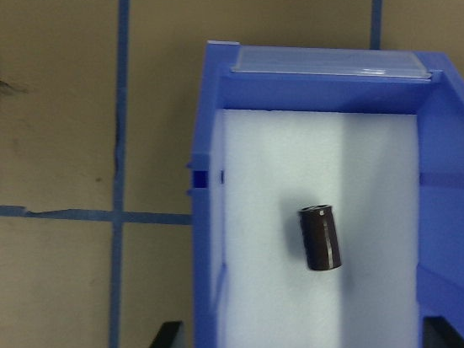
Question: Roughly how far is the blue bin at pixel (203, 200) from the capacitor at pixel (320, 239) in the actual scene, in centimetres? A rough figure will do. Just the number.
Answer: 13

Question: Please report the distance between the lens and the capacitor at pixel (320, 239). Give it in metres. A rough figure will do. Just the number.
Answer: 0.33

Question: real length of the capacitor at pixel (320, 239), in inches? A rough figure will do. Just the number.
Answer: 2

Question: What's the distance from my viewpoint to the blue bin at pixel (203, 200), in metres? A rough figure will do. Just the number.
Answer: 0.25

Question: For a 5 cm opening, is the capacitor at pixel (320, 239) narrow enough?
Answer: yes

